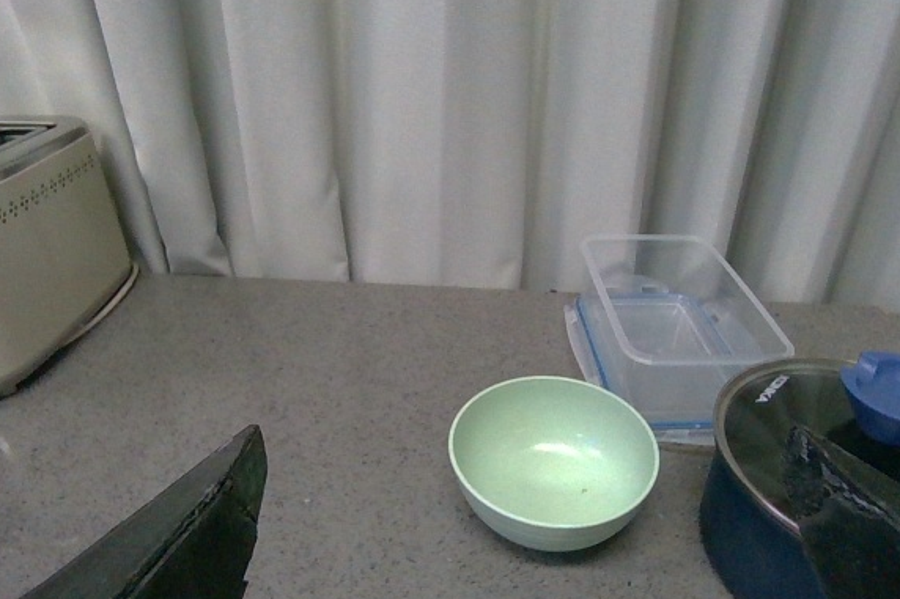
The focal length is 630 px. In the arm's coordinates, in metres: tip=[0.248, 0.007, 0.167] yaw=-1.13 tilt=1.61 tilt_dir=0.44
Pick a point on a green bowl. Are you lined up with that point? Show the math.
Green bowl: pixel (556, 458)
Spot straight below the gripper: below the image
Offset right in the image ≈ 0.054 m
Offset up in the image ≈ 0.266 m
Image right, in the arm's axes = (cos(yaw), sin(yaw)) = (cos(-1.13), sin(-1.13)) = (0.427, -0.904)
Image up, in the arm's axes = (-sin(yaw), cos(yaw)) = (0.904, 0.427)
Move = offset right × image right + offset up × image up = 0.054 × (0.427, -0.904) + 0.266 × (0.904, 0.427) = (0.264, 0.065) m
Target = tip + move = (0.248, 0.007) + (0.264, 0.065) = (0.512, 0.072) m
Length of the move = √(0.264² + 0.065²) = 0.272 m
Lined up (within 0.02 m)? 0.272 ≥ 0.02, so no
